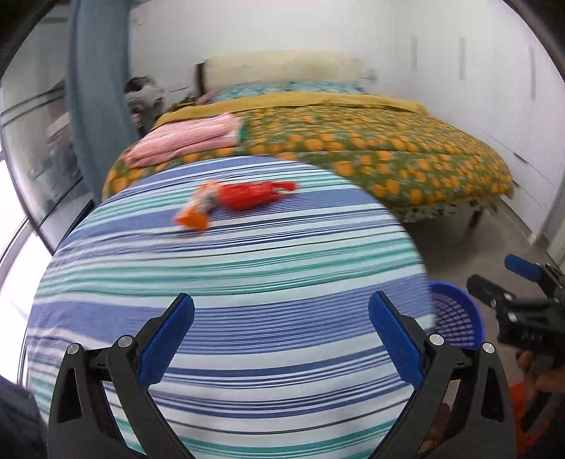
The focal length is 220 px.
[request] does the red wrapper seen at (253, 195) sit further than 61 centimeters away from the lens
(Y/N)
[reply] N.
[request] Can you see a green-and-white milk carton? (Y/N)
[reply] N.
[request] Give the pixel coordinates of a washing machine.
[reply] I can't find the washing machine in this picture.
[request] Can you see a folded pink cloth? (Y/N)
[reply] Y.
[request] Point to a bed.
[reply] (371, 148)
